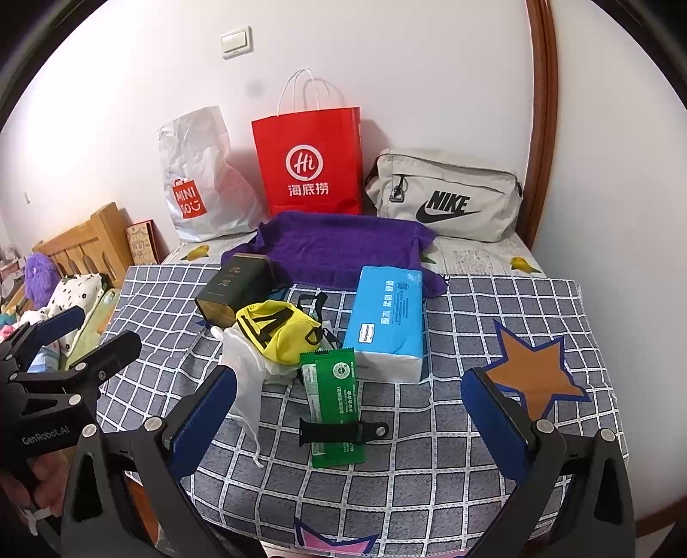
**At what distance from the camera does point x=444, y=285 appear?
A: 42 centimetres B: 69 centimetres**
A

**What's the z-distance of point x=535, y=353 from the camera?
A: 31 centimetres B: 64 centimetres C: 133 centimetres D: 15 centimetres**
A

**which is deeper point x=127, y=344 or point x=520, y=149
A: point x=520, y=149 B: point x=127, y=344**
A

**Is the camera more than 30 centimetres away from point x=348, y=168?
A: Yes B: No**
A

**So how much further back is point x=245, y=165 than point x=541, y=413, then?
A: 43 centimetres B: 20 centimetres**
A

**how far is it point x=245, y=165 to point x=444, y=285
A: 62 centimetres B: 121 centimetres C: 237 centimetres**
A

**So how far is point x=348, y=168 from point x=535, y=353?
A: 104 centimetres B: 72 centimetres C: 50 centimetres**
C

